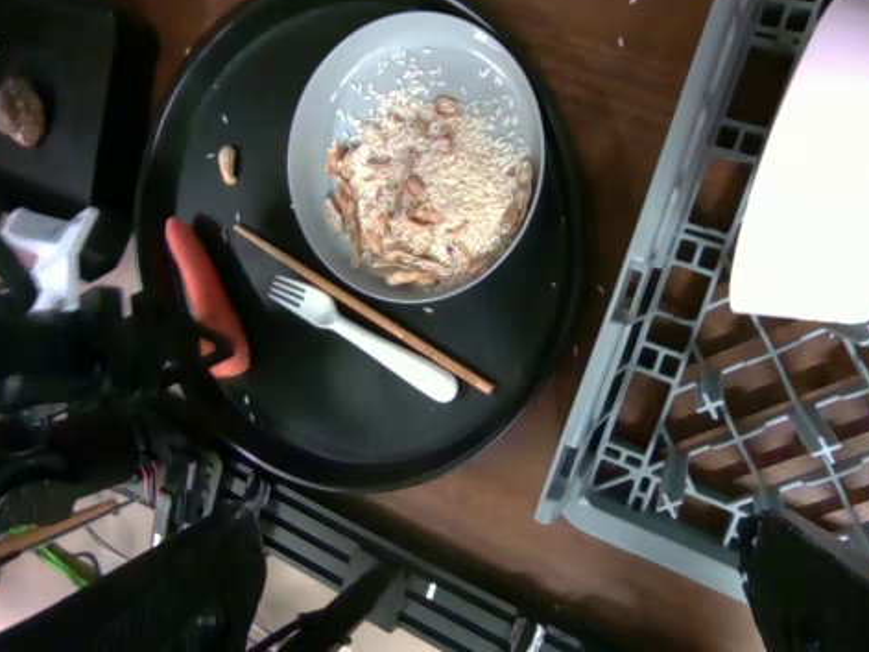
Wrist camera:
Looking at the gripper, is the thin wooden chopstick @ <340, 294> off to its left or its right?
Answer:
left
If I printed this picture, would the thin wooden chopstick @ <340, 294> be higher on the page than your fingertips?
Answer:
yes
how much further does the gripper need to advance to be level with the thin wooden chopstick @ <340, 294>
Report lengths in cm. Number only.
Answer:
33.1
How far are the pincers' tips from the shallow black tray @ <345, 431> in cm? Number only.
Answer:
37.6
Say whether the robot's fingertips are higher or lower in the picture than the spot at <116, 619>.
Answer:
higher
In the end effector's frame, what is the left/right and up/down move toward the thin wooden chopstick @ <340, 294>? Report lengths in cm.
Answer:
left 12.3; down 9.3
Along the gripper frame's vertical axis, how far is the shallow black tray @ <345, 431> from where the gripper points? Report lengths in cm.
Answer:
down 19.1
